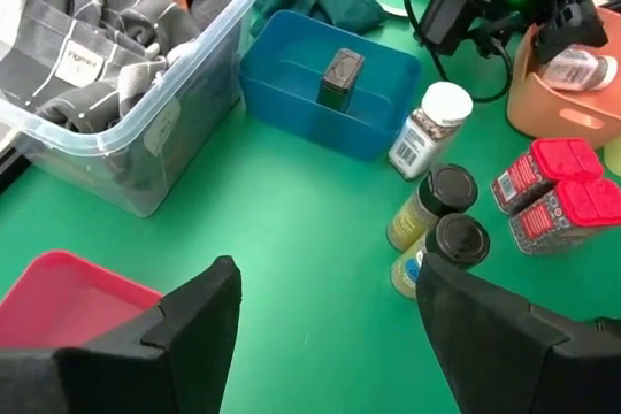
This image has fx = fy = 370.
How should I move — left/right, up/down — so the gripper aims at the white label at (x=81, y=63)?
=> 170 millimetres left, then 64 millimetres up
Left/right offset of the barcode at (x=505, y=182) with respect to the end effector?
=> 227 millimetres right
Quick check: fingertips to the barcode at (x=505, y=182), along the approach axis, how far?
=> 305 millimetres
